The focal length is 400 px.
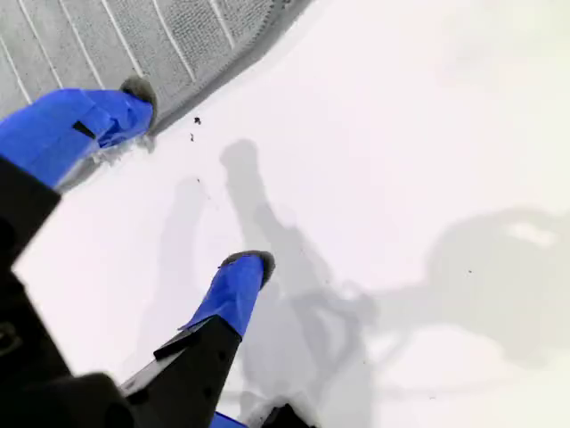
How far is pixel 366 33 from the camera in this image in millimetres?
158

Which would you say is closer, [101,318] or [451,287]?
[451,287]

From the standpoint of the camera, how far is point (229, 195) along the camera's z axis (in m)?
0.186

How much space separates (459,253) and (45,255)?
22.1 cm

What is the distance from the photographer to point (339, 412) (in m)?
0.174

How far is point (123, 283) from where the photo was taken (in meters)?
0.211

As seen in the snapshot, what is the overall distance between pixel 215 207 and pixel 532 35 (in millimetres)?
142

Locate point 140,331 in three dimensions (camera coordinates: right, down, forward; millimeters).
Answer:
(-76, 60, 207)

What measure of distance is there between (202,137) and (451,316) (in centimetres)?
13.1

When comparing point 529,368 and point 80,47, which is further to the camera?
point 80,47

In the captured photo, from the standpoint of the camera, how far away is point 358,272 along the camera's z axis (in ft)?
0.558

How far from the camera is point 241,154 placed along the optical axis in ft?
0.596

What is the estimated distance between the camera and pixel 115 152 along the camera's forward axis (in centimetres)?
20.7

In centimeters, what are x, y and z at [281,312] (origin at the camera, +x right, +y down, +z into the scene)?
(-0.3, 4.5, 18.2)

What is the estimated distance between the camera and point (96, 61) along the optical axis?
0.204 m

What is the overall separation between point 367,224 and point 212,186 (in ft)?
0.241

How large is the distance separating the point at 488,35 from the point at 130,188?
17.1 centimetres

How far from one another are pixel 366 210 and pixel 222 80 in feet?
0.285

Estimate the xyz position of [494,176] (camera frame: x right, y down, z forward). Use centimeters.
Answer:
(7.7, -1.4, 15.1)

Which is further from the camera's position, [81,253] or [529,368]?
[81,253]

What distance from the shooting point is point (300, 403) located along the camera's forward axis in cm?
18.1
